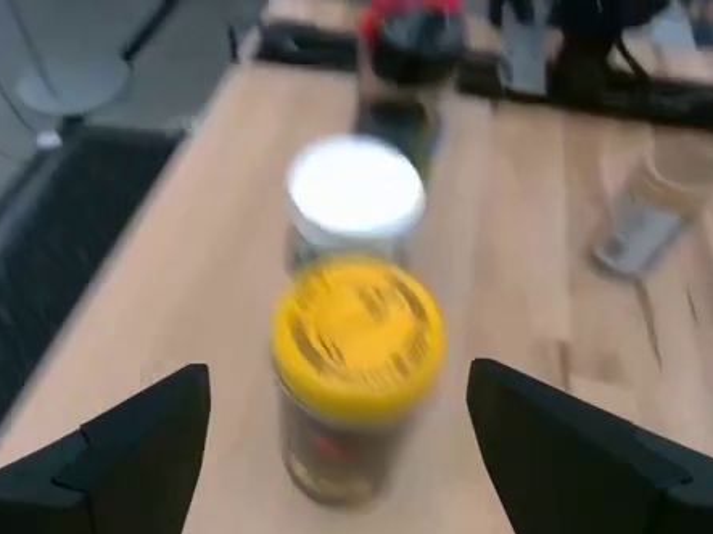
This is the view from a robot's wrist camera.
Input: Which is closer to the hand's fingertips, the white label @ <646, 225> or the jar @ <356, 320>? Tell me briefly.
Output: The jar sits closer.
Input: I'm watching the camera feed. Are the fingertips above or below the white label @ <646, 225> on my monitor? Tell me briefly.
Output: In the photo, the fingertips are below the white label @ <646, 225>.
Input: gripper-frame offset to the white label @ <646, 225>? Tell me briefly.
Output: It's 26.9 cm right, 3.4 cm down and 31.5 cm forward.
